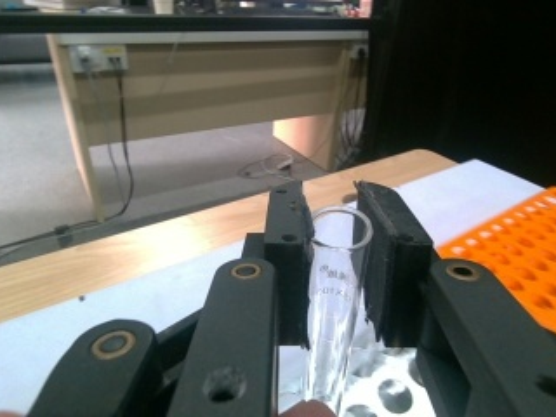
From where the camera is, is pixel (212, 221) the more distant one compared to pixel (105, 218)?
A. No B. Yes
A. No

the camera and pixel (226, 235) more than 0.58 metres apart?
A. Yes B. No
B. No

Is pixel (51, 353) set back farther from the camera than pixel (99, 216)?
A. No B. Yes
A. No

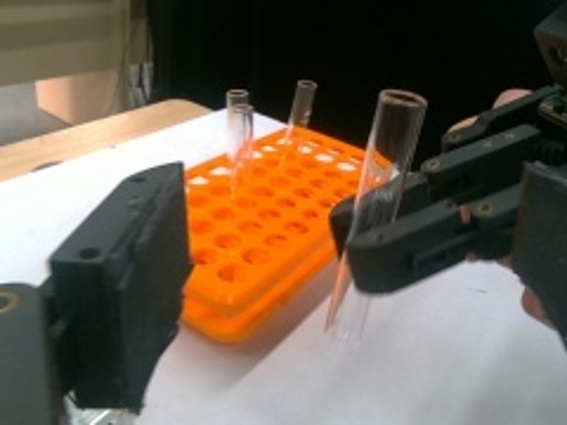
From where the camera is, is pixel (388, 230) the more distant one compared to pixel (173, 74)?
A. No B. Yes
A. No

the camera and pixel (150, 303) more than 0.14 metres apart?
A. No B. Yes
A. No

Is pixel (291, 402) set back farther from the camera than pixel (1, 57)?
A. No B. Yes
A. No

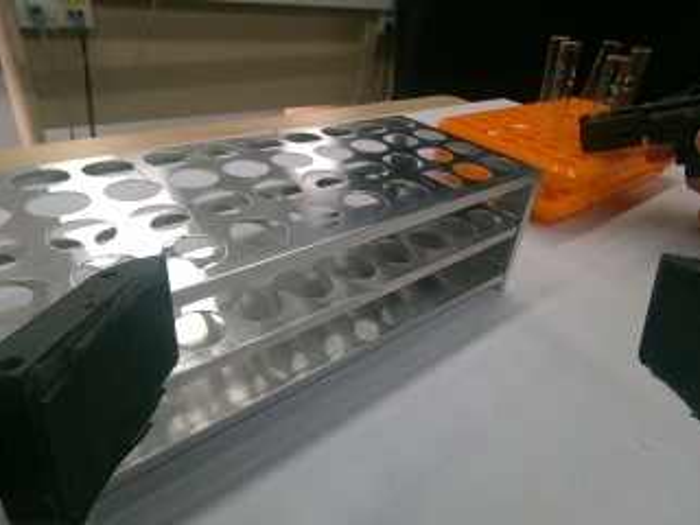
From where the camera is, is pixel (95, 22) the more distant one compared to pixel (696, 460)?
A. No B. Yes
B. Yes

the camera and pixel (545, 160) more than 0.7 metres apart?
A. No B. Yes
A. No

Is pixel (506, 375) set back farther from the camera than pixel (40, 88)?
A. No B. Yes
A. No

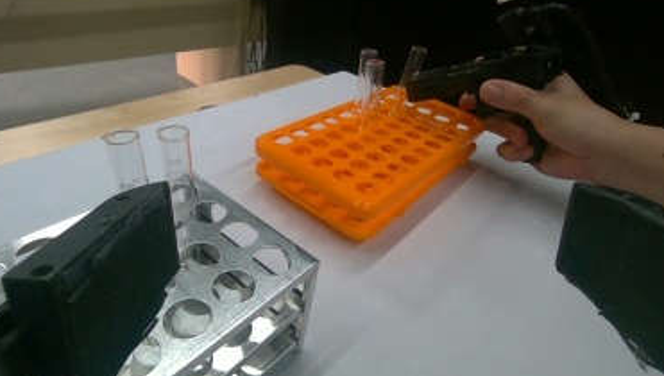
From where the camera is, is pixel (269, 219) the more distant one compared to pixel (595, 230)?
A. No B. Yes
B. Yes

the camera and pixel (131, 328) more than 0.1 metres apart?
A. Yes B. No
B. No

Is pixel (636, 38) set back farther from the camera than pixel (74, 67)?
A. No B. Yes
A. No

